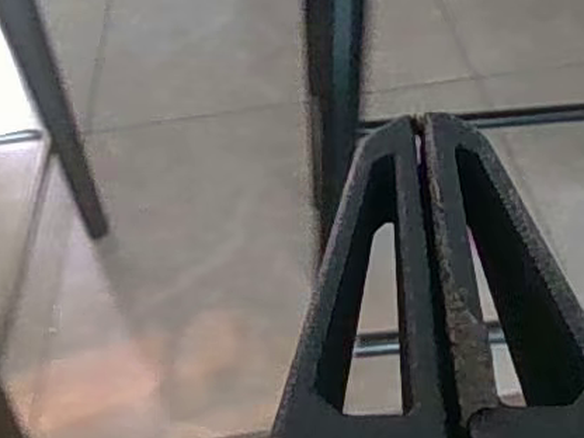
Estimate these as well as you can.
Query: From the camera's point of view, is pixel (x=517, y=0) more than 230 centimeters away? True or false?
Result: False
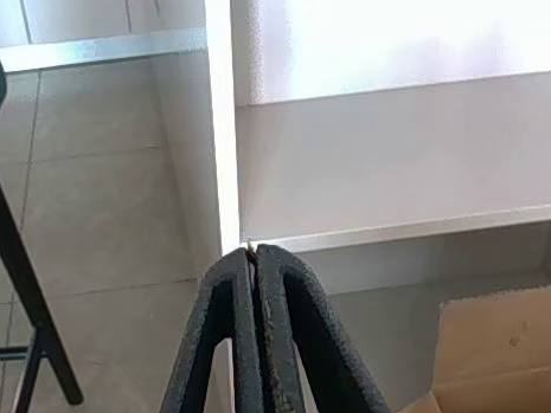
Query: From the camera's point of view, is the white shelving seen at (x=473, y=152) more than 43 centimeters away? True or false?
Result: True
